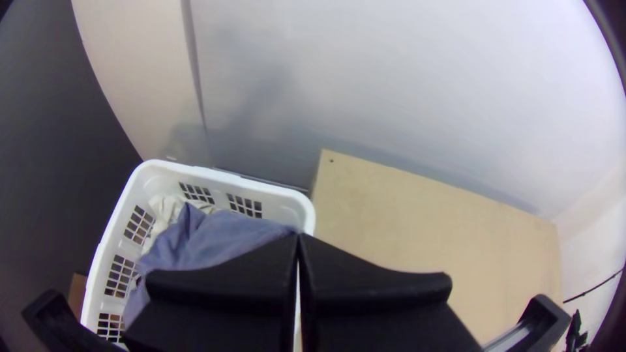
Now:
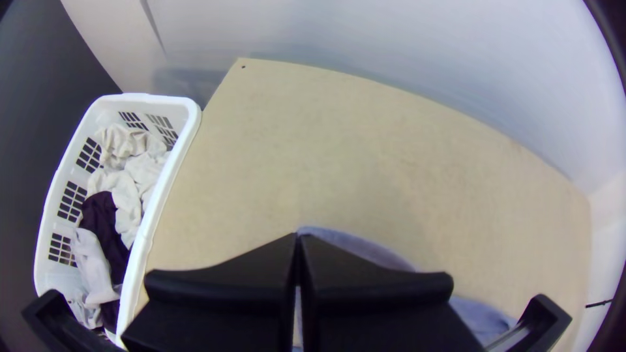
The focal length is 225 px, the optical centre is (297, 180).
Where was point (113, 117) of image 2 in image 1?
[167, 185]
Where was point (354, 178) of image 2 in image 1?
[424, 251]
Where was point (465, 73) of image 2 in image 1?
[471, 158]
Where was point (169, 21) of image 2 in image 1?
[222, 82]
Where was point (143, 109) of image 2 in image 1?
[226, 189]
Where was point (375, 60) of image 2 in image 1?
[411, 150]
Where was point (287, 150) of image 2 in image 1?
[386, 238]
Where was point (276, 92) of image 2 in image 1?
[366, 190]
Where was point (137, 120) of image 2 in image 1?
[204, 194]
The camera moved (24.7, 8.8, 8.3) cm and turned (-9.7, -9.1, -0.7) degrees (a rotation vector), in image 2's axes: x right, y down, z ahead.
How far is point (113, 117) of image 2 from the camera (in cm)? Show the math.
Match in image 1: (167, 185)
Lens distortion: too large to triangulate
Depth by eye ≈ 41.0 cm
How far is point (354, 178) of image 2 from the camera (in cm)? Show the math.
Match in image 1: (424, 251)
Lens distortion: too large to triangulate
Depth by eye ≈ 28.1 cm
